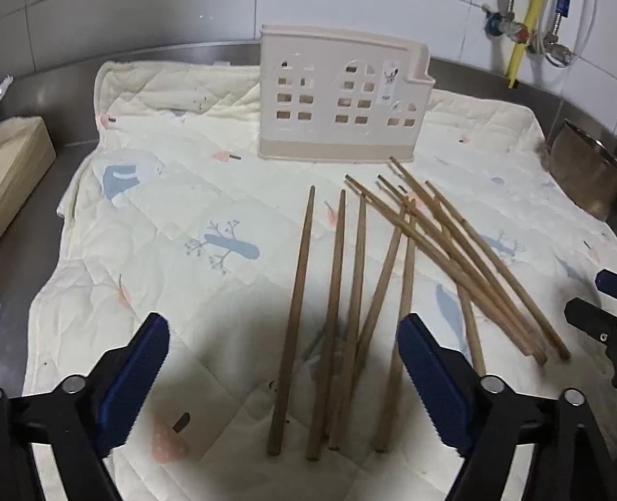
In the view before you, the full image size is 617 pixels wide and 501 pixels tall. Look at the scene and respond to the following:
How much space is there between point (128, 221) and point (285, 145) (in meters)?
0.183

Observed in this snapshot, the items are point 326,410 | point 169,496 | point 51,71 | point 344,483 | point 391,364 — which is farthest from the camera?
point 51,71

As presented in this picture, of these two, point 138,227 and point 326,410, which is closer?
point 326,410

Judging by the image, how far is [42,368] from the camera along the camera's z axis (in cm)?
15.2

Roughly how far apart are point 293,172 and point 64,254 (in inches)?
9.44

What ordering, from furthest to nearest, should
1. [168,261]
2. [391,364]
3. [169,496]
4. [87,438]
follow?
[168,261] → [391,364] → [169,496] → [87,438]

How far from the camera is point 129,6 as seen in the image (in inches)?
10.87

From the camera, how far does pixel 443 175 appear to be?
37.0 centimetres

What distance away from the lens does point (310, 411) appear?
6.73 inches

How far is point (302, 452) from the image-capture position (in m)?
0.153

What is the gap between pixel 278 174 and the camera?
0.329 metres

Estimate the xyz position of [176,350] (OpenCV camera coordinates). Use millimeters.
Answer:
(-81, 64, 185)

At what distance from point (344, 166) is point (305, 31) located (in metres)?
0.160

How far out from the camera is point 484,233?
29.9 cm

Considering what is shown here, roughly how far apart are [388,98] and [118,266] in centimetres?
30.5

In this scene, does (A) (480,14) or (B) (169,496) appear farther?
(A) (480,14)

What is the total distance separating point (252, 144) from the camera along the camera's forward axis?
1.184 ft

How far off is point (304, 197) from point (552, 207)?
0.352 metres

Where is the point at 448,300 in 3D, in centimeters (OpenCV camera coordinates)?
(11.0, 4.0, 23.6)

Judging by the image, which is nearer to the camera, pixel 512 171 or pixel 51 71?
pixel 51 71

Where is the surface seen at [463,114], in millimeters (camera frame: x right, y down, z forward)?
(259, -217, 455)

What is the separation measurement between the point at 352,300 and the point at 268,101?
0.213 meters

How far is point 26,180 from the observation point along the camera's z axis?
0.266 metres
